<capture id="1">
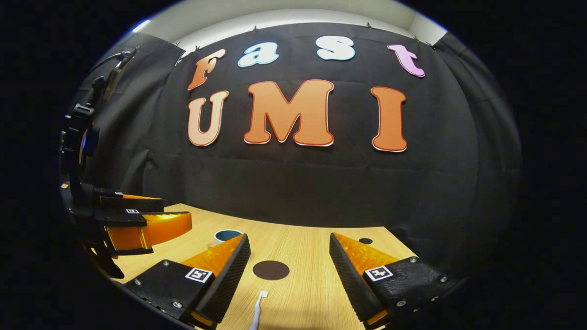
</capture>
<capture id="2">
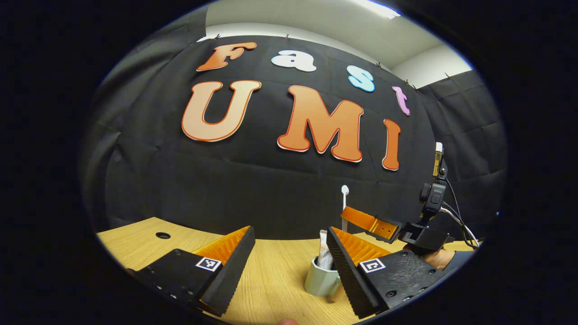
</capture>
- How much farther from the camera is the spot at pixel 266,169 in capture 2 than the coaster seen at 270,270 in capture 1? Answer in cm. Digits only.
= 17.5
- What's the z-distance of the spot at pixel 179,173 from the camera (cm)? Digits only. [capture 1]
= 75.3
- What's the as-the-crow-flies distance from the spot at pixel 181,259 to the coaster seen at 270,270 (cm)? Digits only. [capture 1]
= 25.0
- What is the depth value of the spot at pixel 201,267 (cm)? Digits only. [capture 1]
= 7.2
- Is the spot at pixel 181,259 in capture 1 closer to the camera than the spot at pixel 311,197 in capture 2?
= yes
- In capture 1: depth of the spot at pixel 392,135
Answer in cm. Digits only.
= 50.9
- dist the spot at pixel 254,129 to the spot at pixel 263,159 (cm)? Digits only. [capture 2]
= 12.6
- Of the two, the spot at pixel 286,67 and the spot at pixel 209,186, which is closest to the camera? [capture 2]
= spot at pixel 209,186
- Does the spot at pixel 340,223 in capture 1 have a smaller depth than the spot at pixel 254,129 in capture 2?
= no
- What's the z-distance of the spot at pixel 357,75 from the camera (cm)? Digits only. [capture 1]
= 51.5
